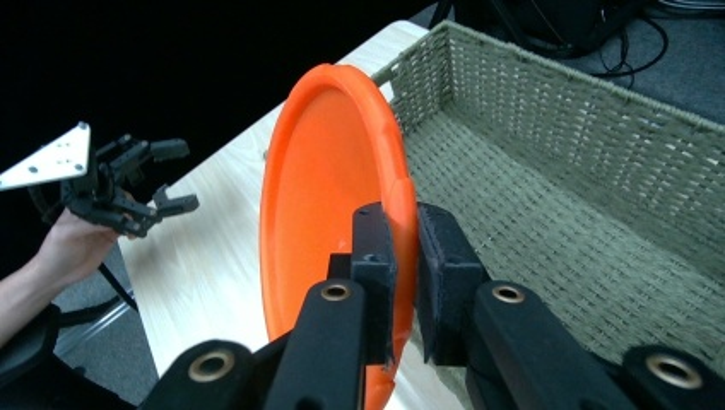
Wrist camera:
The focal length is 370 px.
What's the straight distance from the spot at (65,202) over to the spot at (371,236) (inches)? Measured point to point, the spot at (65,202) and the spot at (371,236) are 17 inches apart.
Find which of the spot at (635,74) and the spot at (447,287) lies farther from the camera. Given the spot at (635,74) and the spot at (447,287), the farther one from the lens is the spot at (635,74).
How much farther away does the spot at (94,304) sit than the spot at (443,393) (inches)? The offset in depth of the spot at (94,304) relative to the spot at (443,393) is 45 inches.
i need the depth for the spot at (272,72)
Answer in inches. Looking through the camera, the spot at (272,72) is about 45 inches away.
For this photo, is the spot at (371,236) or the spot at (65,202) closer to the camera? In this photo, of the spot at (371,236) and the spot at (65,202), the one closer to the camera is the spot at (371,236).
